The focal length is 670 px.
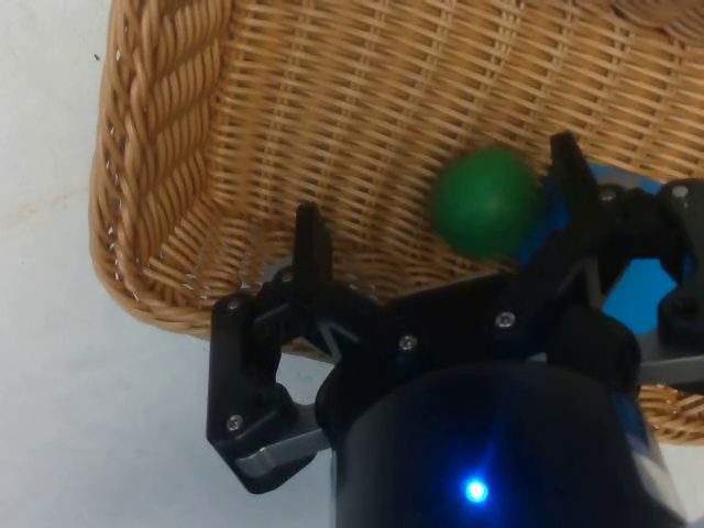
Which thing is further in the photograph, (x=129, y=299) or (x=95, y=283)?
(x=95, y=283)

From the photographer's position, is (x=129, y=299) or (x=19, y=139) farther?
(x=19, y=139)

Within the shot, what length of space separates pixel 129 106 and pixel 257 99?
0.225 feet

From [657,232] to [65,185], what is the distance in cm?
24.5

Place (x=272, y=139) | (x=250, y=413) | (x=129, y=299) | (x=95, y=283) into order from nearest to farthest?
(x=250, y=413)
(x=129, y=299)
(x=272, y=139)
(x=95, y=283)

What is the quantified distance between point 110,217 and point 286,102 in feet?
0.28

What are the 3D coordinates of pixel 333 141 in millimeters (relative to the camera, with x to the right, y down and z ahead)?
(-9, -57, 282)

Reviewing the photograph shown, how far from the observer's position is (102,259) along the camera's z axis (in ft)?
0.79

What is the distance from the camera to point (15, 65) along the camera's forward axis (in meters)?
0.27

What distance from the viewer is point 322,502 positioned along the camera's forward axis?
0.42 meters

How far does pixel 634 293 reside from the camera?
261mm

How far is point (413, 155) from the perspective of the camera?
0.936ft

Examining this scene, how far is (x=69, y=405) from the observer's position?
369 mm

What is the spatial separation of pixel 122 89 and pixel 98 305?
15.4cm

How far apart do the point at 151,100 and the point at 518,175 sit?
0.14 metres

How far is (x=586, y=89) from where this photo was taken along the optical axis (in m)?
0.27

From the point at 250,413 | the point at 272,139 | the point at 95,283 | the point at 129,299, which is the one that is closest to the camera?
the point at 250,413

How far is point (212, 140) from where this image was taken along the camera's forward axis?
27.9cm

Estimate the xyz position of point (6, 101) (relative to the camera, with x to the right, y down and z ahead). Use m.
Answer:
(-0.144, -0.072, 0.279)

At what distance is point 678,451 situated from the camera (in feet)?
1.34

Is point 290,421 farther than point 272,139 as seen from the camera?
No

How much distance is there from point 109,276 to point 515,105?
173 millimetres

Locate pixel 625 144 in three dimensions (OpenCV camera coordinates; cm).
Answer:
(11.4, -5.5, 28.4)
